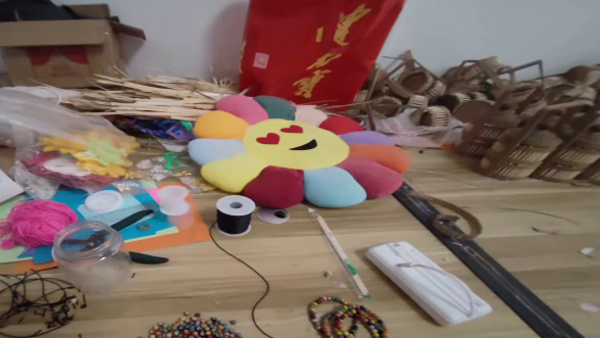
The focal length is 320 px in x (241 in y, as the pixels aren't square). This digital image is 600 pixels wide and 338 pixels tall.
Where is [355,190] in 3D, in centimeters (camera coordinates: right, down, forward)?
(9.4, 5.5, 62.4)

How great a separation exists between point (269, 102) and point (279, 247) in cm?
51.1

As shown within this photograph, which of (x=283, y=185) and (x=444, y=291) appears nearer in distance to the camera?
(x=444, y=291)

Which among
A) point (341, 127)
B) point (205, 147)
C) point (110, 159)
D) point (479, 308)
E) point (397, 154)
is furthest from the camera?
point (341, 127)

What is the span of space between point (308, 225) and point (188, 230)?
0.204 meters

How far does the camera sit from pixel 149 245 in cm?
43.3

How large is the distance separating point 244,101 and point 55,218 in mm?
566

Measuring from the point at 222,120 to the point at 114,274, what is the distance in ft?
1.730

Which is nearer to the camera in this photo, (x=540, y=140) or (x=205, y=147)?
(x=205, y=147)

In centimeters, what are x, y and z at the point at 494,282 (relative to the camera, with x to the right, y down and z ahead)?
(26.6, 21.6, 51.5)

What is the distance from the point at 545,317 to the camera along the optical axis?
473 millimetres

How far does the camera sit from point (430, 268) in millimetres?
463

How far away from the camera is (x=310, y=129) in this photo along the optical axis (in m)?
0.815

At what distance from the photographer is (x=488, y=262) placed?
55.3cm

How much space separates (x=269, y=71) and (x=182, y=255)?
65.1 cm

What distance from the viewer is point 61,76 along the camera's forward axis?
682 millimetres

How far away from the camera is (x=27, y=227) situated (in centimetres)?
35.6

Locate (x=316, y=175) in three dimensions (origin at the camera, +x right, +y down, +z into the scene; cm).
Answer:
(2.8, 1.7, 64.3)

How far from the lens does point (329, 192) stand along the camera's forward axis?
605mm

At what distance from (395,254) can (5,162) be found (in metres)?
0.774

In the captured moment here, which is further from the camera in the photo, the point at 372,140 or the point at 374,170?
the point at 372,140

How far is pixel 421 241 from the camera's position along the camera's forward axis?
56.4 cm

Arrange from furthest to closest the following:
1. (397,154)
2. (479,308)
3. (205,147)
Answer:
(397,154), (205,147), (479,308)
